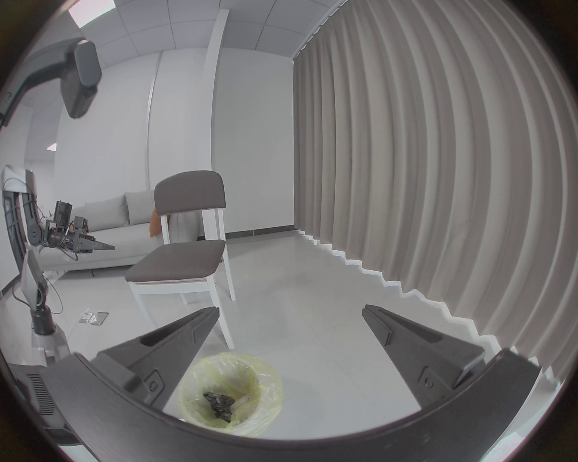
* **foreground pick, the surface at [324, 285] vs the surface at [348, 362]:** the surface at [348, 362]
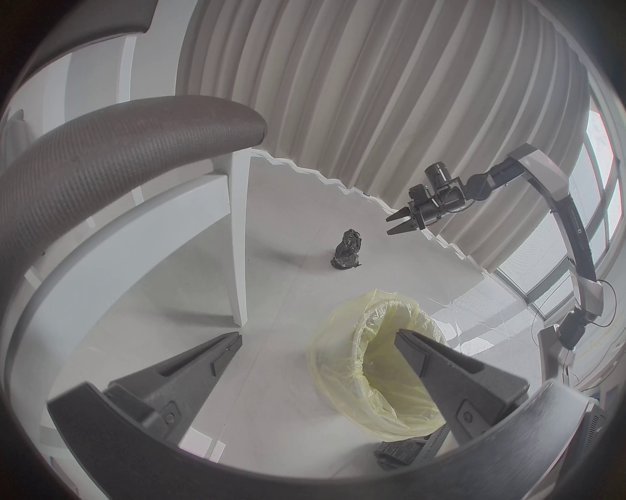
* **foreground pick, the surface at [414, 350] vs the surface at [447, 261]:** the surface at [414, 350]
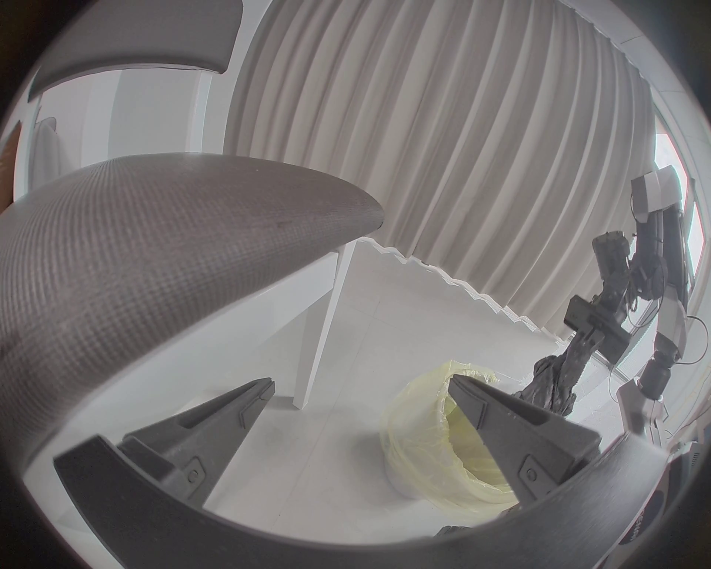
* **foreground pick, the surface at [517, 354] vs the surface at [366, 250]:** the surface at [517, 354]
